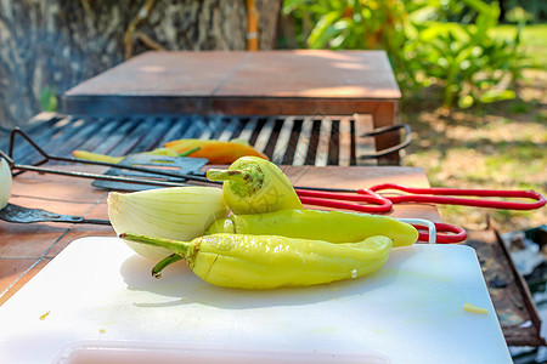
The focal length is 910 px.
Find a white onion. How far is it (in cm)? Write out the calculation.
Position in the image: (165, 215)
Opposite edges: (111, 221), (227, 208)
Size in pixels = √((227 - 111)² + (221 - 208)²) = 117 px
True size ≈ 7.7 cm
Depth = focal length × true size / size in pixels = 910 × 7.7 / 117 = 59.9 cm
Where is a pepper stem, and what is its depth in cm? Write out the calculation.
Position in the image: (169, 245)
Opposite edges: (119, 234), (196, 252)
Size in pixels = √((196 - 119)² + (252 - 234)²) = 79 px
True size ≈ 4.9 cm
Depth = focal length × true size / size in pixels = 910 × 4.9 / 79 = 56.4 cm
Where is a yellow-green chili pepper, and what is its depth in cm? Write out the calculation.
Position in the image: (274, 260)
Opposite edges: (120, 235), (385, 260)
Size in pixels = √((385 - 120)² + (260 - 235)²) = 266 px
True size ≈ 16.5 cm
Depth = focal length × true size / size in pixels = 910 × 16.5 / 266 = 56.4 cm
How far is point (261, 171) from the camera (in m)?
0.595
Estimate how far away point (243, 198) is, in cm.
59.6
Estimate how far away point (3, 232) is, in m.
0.718
